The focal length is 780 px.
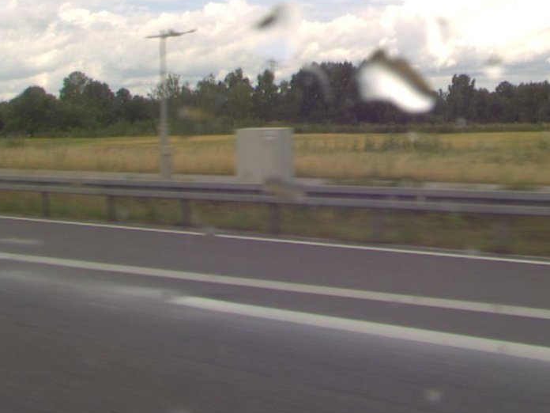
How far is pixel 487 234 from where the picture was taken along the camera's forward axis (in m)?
11.8

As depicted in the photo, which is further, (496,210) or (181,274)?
(496,210)

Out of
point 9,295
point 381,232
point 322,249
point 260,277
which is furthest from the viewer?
point 381,232

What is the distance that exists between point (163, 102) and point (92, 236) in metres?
7.87

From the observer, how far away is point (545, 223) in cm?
1215

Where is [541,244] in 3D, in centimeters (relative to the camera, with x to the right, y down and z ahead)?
(414, 57, 1175)

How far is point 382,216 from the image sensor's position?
1162cm

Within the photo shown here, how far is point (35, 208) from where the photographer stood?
17.5 metres

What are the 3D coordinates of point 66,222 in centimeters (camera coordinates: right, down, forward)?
(-373, 24, 1476)

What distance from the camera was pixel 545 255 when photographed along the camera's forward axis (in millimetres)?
10223

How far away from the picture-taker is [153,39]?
2019 cm

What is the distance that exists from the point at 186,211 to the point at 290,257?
443cm

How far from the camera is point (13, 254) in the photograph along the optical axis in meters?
10.9

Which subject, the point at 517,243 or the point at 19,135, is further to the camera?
the point at 19,135

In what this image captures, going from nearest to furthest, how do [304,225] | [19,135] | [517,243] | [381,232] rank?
1. [517,243]
2. [381,232]
3. [304,225]
4. [19,135]

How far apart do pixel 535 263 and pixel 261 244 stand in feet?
13.0

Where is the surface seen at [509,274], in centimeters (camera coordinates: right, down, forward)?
(259, 73, 843)

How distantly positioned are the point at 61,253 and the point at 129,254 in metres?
0.86

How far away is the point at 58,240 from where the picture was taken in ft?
39.7

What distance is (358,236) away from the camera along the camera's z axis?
11735mm

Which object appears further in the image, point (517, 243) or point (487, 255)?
point (517, 243)

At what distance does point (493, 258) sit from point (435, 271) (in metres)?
1.34

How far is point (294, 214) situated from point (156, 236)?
3.52m
